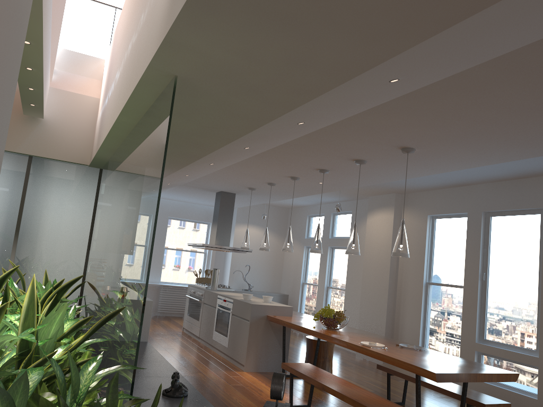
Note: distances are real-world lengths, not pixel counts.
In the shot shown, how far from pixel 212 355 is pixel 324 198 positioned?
3777 millimetres

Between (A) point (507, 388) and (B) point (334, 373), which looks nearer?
(A) point (507, 388)

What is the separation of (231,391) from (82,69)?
4167 mm

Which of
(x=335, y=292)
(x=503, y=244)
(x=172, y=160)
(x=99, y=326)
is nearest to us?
(x=99, y=326)

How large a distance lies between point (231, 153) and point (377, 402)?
2529mm

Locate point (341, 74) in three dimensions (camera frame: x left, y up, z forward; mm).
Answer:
(-331, 612, 2230)

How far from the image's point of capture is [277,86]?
247 centimetres

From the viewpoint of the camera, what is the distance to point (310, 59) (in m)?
2.11

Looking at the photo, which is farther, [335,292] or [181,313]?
[181,313]

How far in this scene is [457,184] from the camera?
641cm

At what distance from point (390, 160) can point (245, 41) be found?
10.2 feet

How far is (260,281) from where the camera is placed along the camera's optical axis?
1070 centimetres

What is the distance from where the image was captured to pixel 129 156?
141 inches

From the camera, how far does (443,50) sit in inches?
80.9

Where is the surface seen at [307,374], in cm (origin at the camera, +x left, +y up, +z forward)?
(-33, -157, 430)

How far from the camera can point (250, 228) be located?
10.7 metres

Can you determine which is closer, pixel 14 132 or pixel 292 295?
pixel 14 132

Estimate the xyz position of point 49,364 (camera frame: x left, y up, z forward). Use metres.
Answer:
(1.09, -0.79, 2.31)

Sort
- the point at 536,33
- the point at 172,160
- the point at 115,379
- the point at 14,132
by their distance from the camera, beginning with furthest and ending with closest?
1. the point at 14,132
2. the point at 172,160
3. the point at 536,33
4. the point at 115,379

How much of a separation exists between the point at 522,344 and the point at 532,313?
1.26 ft

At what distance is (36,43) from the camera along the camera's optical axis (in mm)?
3330

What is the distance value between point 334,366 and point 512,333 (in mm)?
2410

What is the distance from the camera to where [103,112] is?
4.79 metres
